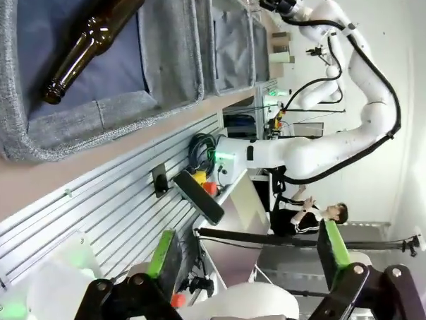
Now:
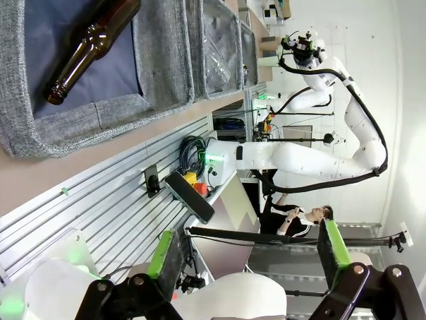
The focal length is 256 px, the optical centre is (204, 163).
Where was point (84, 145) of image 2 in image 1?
[81, 148]
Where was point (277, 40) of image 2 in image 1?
[288, 36]
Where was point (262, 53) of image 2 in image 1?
[272, 49]
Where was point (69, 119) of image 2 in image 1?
[68, 118]
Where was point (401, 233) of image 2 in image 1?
[415, 237]
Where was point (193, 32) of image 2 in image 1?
[202, 25]
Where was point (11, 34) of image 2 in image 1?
[0, 28]
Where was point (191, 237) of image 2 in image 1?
[200, 239]
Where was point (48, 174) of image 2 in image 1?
[46, 177]
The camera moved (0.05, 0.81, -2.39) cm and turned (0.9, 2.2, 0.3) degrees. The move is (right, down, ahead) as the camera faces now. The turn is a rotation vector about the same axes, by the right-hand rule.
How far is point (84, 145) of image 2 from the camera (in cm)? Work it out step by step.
In image 1: (81, 148)
Lens distortion: too large to triangulate
Depth ≈ 21.8 cm
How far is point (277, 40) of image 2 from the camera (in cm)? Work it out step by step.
In image 1: (288, 36)
Lens distortion: too large to triangulate
Depth ≈ 197.4 cm
